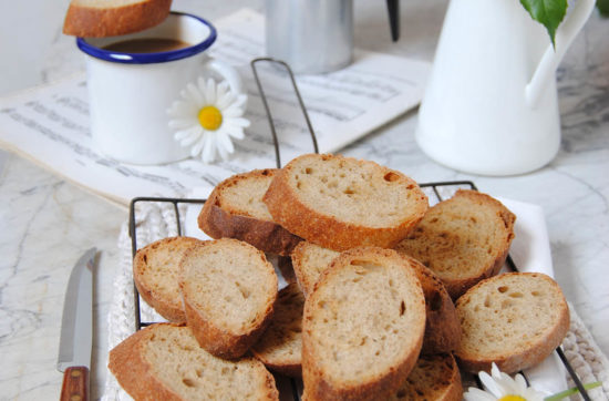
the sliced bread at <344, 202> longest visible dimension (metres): 0.078
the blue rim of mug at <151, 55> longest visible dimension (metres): 0.079
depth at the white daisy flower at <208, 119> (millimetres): 632
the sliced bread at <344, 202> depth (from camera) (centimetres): 50.2
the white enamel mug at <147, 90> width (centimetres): 9.3
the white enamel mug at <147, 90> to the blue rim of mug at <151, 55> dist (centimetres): 2.3
